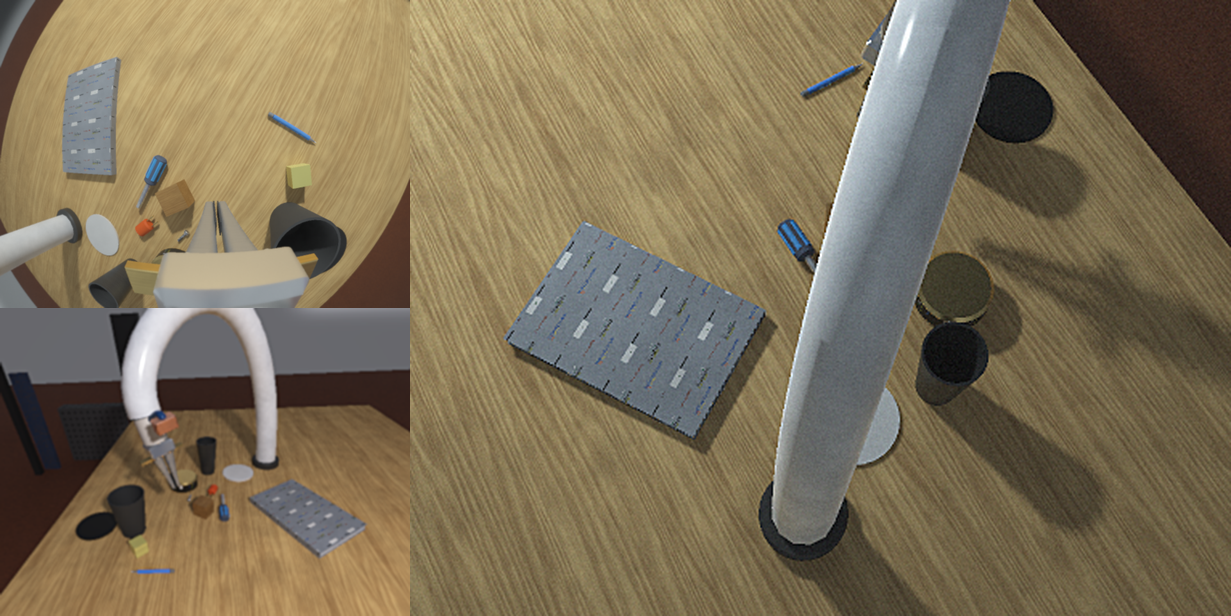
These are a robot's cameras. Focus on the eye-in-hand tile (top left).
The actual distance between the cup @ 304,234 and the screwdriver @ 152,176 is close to twenty-five centimetres.
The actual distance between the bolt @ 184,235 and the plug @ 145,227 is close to seven centimetres.
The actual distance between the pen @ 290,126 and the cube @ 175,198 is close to twenty centimetres.
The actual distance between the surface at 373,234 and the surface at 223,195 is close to thirty-two centimetres.
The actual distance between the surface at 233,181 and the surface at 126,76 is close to twenty-eight centimetres.
